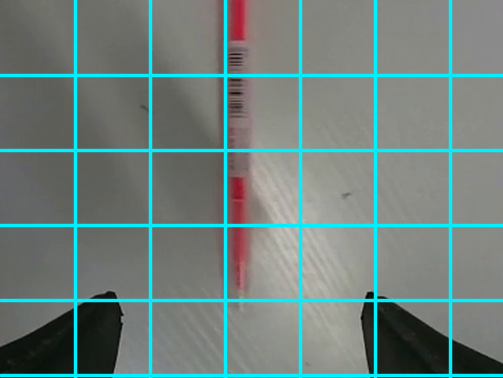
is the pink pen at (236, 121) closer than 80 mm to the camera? No.
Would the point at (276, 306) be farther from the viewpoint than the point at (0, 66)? Yes.
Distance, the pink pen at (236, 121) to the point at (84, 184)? Around 60 mm.
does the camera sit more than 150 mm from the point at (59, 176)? Yes.
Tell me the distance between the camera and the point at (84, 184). Around 191 mm.
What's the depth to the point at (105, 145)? Around 191 mm.
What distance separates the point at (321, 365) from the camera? Around 219 mm.
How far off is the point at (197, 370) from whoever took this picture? Around 208 mm.
